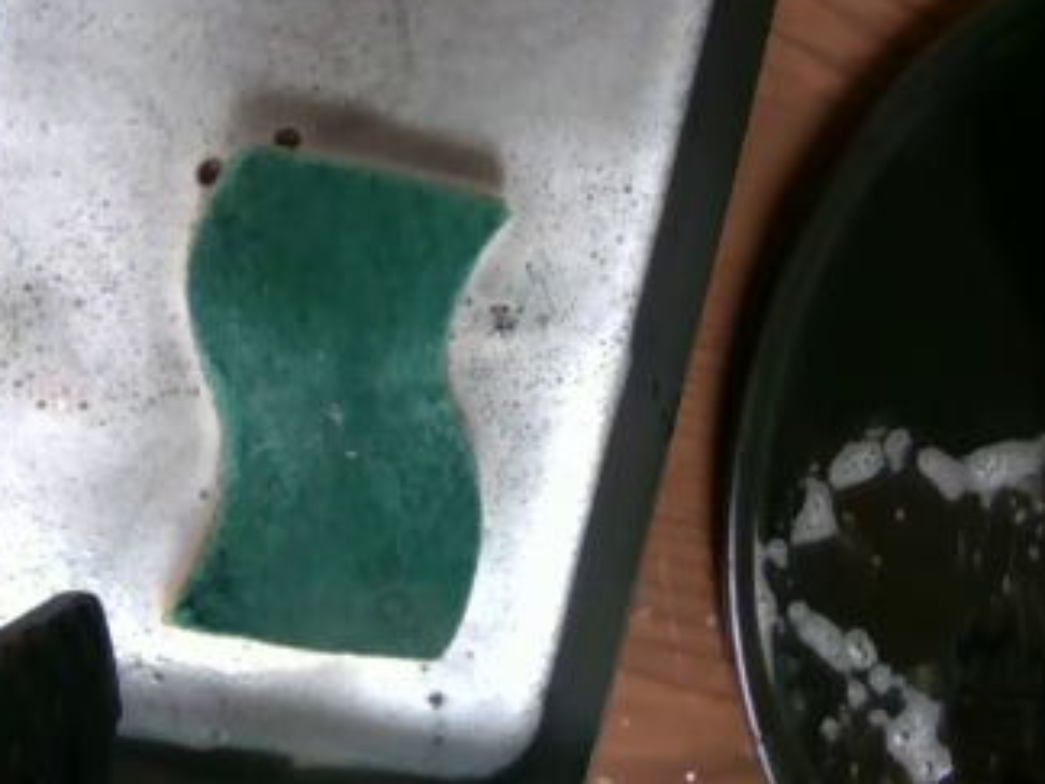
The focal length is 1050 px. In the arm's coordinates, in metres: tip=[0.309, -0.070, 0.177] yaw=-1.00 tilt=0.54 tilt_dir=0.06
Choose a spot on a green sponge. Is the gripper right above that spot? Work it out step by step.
Green sponge: pixel (340, 398)
Going straight down, the gripper lands at: (339, 435)
Gap right in the image ≈ 0.000 m
Gap up in the image ≈ 0.008 m
Image right, in the arm's axes = (cos(yaw), sin(yaw)) = (cos(-1.00), sin(-1.00)) = (0.540, -0.841)
Image up, in the arm's axes = (-sin(yaw), cos(yaw)) = (0.841, 0.540)
Move = gap right * image right + gap up * image up = 0.000 * (0.540, -0.841) + 0.008 * (0.841, 0.540) = (0.007, 0.004) m
Target = tip + move = (0.309, -0.070) + (0.007, 0.004) = (0.316, -0.066) m
Distance to move = sqrt(0.007^2 + 0.004^2) = 0.008 m
Lined up (within 0.02 m)? 0.008 < 0.02, so yes
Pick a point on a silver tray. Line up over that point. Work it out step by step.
Silver tray: pixel (11, 59)
Going straight down, the gripper lands at: (339, 435)
Gap right in the image ≈ -0.074 m
Gap up in the image ≈ 0.086 m
Image right, in the arm's axes = (cos(yaw), sin(yaw)) = (cos(-1.00), sin(-1.00)) = (0.540, -0.841)
Image up, in the arm's axes = (-sin(yaw), cos(yaw)) = (0.841, 0.540)
Move = gap right * image right + gap up * image up = -0.074 * (0.540, -0.841) + 0.086 * (0.841, 0.540) = (0.032, 0.109) m
Target = tip + move = (0.309, -0.070) + (0.032, 0.109) = (0.341, 0.039) m
Distance to move = sqrt(0.032^2 + 0.109^2) = 0.114 m
Lined up already (within 0.02 m)? 0.114 >= 0.02, so no
